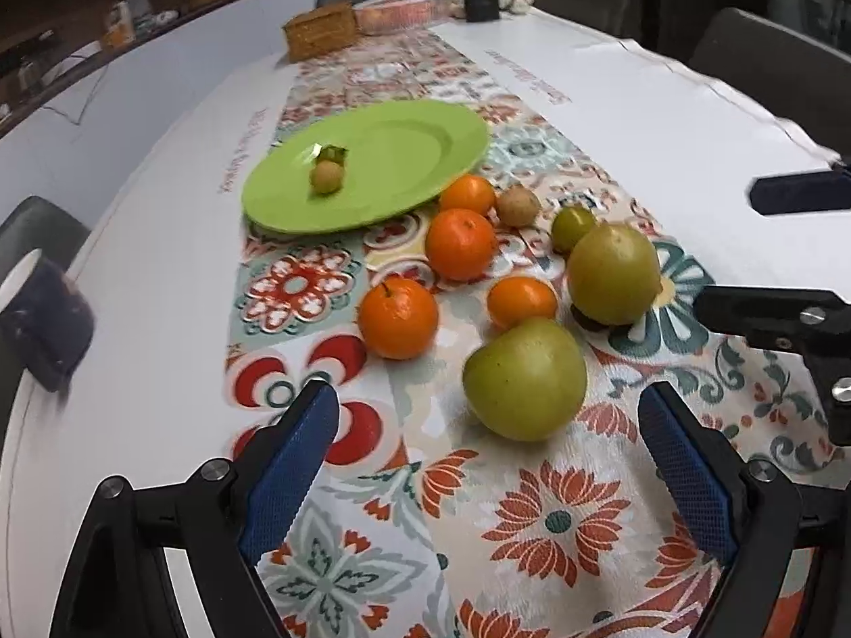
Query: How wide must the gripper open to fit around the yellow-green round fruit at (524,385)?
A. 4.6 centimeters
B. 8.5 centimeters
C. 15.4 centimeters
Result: A
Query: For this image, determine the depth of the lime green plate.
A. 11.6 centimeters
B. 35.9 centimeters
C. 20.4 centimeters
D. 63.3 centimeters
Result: B
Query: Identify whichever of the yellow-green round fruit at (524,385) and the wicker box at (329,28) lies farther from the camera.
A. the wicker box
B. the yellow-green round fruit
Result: A
